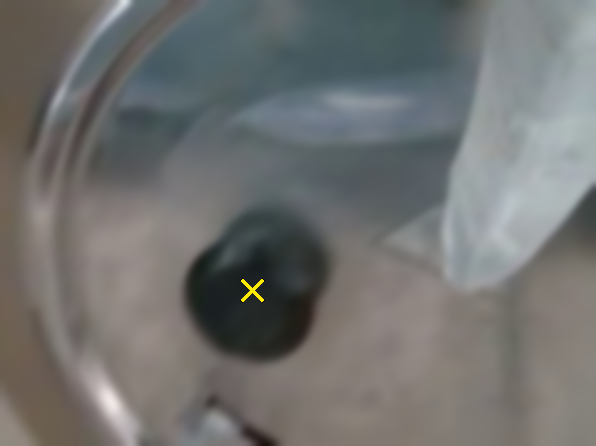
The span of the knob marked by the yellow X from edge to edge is 41 mm.
